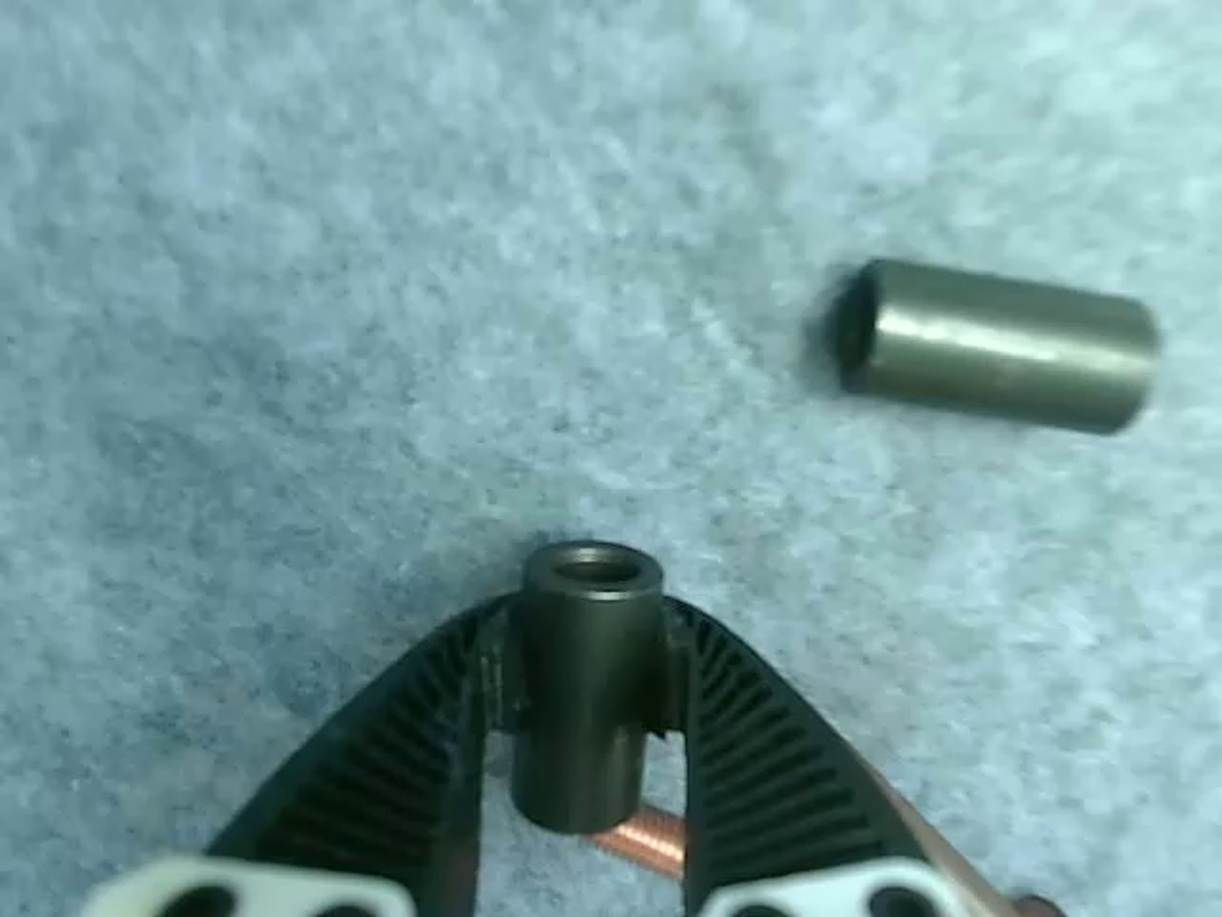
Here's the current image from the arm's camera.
the dull dark grey metal sleeve, width
Tell me briefly.
About 0.6 inches.
The length of the dull dark grey metal sleeve is what? Tell me briefly.
Around 1.5 inches long.
how far away is the dull dark grey metal sleeve from the camera in this shot
Tell me briefly.
Roughly 4.2 inches from the viewpoint.
i need the depth for the bolt
Tell me briefly.
It's roughly 5.5 inches from the lens.
